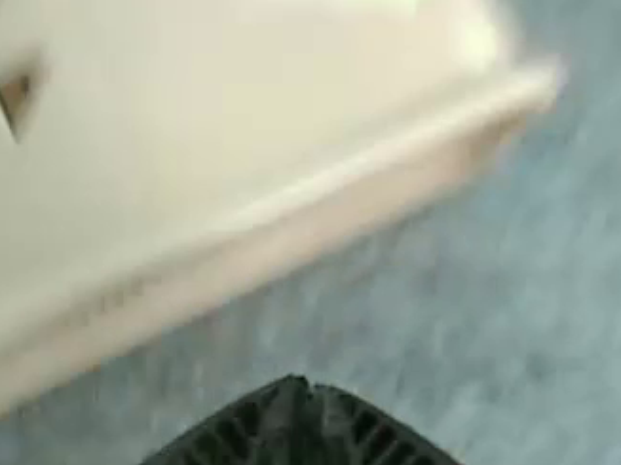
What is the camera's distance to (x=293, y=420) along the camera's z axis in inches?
4.63

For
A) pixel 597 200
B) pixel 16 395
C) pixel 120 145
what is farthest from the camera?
pixel 597 200

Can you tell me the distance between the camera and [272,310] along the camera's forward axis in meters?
0.205

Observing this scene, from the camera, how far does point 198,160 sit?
13.5cm

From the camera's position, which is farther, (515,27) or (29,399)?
(515,27)

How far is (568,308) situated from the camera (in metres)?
0.211

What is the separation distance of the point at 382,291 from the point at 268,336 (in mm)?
30

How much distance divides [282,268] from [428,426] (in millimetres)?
51

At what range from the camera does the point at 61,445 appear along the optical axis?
0.642ft

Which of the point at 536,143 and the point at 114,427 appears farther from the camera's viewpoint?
the point at 536,143

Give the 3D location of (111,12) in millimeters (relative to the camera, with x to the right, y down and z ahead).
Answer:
(-31, -34, 136)

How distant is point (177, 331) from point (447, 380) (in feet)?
0.214

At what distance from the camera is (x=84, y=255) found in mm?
132

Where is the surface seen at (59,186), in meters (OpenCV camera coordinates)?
(-0.038, -0.007, 0.132)

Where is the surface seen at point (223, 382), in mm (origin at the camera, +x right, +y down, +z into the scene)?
(-20, 35, 201)

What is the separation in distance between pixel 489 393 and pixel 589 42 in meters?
0.097

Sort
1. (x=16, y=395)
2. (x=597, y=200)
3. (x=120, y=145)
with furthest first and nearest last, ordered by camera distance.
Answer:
(x=597, y=200) > (x=16, y=395) > (x=120, y=145)

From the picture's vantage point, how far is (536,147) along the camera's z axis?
218mm

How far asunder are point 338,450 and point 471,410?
9.9cm

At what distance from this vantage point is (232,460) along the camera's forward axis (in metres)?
0.109

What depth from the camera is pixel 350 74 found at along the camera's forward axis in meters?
0.140

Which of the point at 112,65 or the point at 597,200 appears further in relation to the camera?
the point at 597,200
